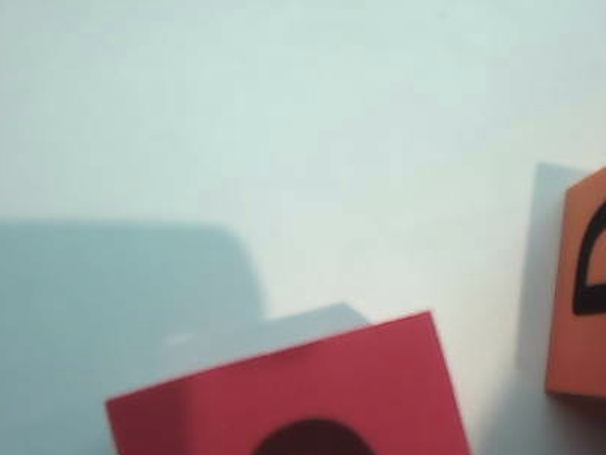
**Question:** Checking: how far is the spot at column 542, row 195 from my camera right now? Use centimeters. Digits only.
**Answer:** 16.2

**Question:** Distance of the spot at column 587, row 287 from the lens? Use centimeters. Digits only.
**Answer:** 14.1

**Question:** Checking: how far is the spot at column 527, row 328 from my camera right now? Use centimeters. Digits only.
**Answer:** 15.6

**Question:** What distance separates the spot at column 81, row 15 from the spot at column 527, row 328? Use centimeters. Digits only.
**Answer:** 12.6

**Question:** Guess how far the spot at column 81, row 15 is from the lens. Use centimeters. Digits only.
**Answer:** 16.5

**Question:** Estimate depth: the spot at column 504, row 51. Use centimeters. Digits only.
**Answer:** 16.9

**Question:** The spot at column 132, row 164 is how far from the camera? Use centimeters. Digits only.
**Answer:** 15.9

